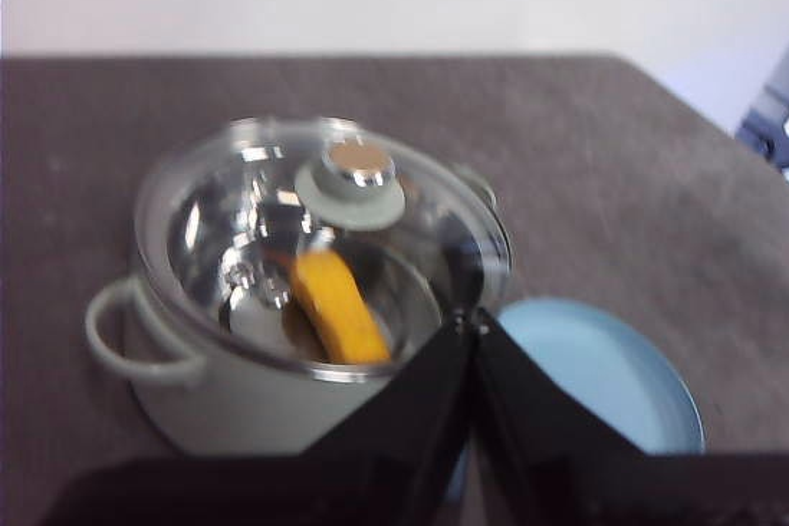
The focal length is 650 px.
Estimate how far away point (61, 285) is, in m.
0.498
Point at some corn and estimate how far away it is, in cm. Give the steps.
Location: (324, 286)
Edge pixels: (313, 323), (360, 299)
Size in pixels = √((360 - 313)² + (323 - 299)²) = 53 px
Physical size ≈ 3.6 cm
Distance = focal length × physical size / size in pixels = 650 × 3.6 / 53 = 44.2 cm
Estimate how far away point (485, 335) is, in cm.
11.5
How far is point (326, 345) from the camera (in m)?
0.452
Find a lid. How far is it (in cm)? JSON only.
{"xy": [273, 190], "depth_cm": 49.4}
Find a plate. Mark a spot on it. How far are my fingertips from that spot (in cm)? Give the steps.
Where the fingertips would meet: pixel (470, 329), depth ≈ 13.3 cm
Plate: pixel (592, 354), depth ≈ 58.8 cm
Forward = object depth - fingertip depth = 58.8 - 13.3 = 45.5 cm
Right of the fingertips ≈ 11.0 cm
Down from the fingertips ≈ 11.4 cm
Total distance = √(forward² + right² + down²) = √(45.5² + 11.0² + 11.4²) = 48.2 cm
